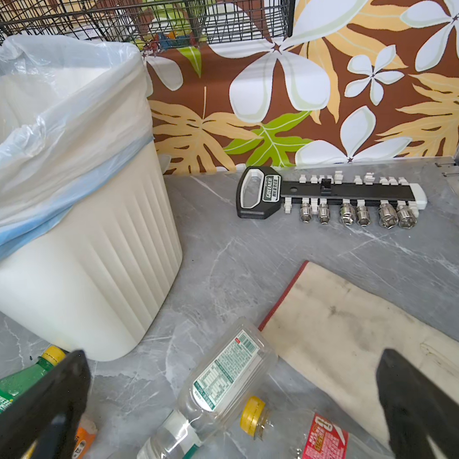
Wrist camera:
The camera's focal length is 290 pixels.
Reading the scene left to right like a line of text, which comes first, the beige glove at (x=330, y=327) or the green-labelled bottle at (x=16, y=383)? the green-labelled bottle
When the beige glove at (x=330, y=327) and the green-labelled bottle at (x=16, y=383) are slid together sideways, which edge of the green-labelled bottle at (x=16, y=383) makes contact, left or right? right
